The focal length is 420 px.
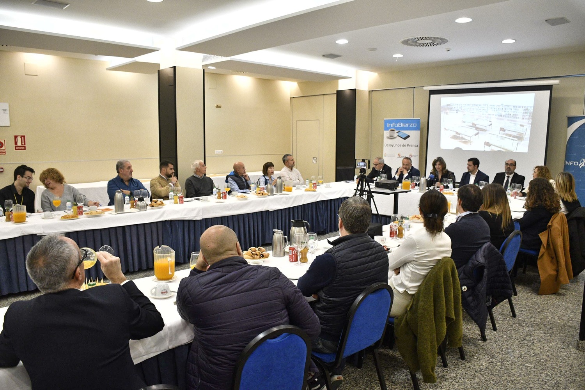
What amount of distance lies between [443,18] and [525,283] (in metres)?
3.12

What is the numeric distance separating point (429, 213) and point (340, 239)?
2.19 ft

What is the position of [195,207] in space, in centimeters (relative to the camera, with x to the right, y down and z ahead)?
(-111, 14, 483)

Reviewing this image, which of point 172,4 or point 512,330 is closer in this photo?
point 512,330

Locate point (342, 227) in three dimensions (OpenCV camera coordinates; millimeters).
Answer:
(276, 177, 2318)

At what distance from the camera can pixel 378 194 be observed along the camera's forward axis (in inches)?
258

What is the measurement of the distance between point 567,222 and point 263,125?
758 cm

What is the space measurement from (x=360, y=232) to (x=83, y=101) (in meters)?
7.26

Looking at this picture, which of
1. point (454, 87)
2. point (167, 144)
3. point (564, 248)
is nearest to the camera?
point (564, 248)

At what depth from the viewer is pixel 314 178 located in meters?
6.54

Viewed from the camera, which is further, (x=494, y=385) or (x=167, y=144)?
(x=167, y=144)

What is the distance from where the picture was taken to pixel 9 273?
150 inches

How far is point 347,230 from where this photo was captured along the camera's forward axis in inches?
90.0

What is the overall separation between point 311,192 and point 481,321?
349cm

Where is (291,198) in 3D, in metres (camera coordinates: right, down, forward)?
(-0.01, 0.05, 5.75)

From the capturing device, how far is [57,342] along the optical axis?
1.39m

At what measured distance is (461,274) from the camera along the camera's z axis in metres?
2.83

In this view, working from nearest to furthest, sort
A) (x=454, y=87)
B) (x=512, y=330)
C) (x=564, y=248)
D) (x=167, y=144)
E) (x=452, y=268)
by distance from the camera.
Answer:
(x=452, y=268)
(x=512, y=330)
(x=564, y=248)
(x=167, y=144)
(x=454, y=87)

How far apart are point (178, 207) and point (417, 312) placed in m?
3.16

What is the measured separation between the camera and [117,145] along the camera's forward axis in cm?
827

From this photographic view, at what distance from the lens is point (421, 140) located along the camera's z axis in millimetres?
8930

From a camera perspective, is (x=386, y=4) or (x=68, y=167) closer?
(x=386, y=4)

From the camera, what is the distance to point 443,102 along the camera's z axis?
835 cm
